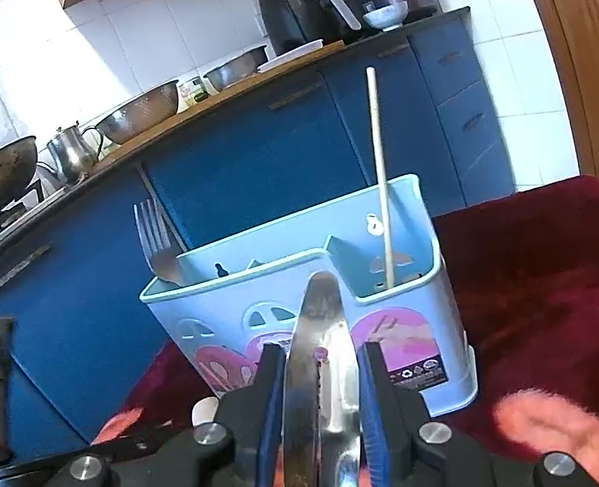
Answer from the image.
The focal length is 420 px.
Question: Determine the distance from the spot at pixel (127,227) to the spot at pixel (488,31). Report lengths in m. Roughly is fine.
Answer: about 1.36 m

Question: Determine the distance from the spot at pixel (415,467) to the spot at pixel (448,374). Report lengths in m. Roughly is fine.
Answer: about 0.18 m

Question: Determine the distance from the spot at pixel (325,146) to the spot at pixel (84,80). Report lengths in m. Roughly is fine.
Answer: about 0.76 m

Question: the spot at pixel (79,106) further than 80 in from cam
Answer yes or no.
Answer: no

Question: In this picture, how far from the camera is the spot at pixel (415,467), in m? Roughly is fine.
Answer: about 0.07 m

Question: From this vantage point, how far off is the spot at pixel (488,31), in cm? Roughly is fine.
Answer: about 125 cm

